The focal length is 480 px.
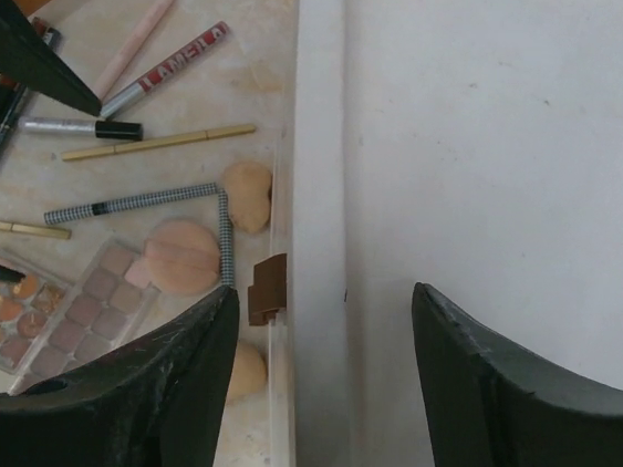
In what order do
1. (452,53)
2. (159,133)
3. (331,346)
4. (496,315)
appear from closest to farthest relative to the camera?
1. (331,346)
2. (496,315)
3. (452,53)
4. (159,133)

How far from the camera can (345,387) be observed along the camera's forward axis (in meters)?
0.126

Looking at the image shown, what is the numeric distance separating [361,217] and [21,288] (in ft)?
1.018

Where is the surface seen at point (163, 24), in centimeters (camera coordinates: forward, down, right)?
(42.5, -18.4, -13.0)

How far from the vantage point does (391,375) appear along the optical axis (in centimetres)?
14.5

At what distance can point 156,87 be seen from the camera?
411 mm

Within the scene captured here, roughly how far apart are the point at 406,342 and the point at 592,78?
12.7 centimetres

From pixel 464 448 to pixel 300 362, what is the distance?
4.9 centimetres

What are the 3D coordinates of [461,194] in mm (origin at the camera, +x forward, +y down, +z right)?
(163, -14, 52)

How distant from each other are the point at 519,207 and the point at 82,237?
330mm

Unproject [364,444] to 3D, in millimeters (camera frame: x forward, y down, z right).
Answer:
(140, 62, 16)

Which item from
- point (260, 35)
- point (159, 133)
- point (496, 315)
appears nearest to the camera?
point (496, 315)

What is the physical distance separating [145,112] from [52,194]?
0.320ft

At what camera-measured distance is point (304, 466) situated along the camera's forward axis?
0.395ft

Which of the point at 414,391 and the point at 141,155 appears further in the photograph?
the point at 141,155

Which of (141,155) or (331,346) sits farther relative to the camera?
(141,155)

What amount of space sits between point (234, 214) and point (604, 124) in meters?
0.278

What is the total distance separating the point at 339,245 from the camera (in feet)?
0.452

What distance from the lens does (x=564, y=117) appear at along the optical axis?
0.173 meters

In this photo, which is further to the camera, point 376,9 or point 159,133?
point 159,133

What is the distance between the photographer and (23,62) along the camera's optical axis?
21.6 cm

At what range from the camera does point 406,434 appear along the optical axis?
5.53 inches

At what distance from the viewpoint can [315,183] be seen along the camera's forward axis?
5.58 inches
